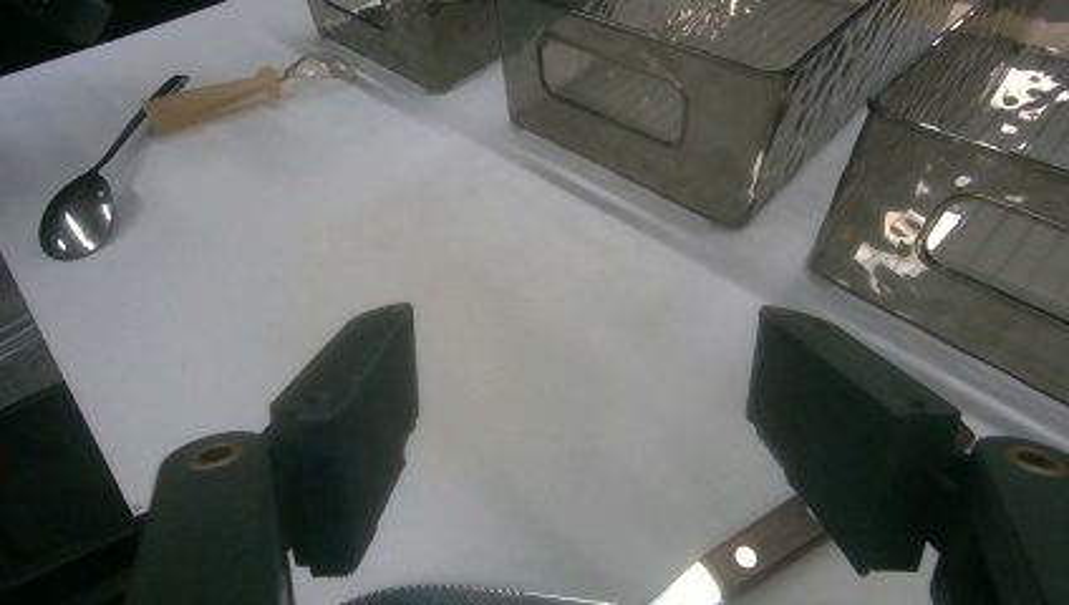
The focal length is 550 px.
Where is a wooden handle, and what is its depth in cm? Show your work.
Location: (180, 109)
Endpoints: (149, 118), (278, 83)
Size in pixels = sqrt((278 - 149)**2 + (118 - 83)**2) = 134 px
Real size ~ 7.8 cm
Depth = focal length * real size / size in pixels = 550 * 7.8 / 134 = 32.0 cm
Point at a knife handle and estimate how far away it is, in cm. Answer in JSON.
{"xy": [785, 535], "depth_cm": 15.9}
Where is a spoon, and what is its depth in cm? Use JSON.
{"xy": [79, 215], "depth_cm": 28.1}
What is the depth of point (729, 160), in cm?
22.7
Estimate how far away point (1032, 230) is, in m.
0.23
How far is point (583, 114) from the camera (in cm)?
26.9
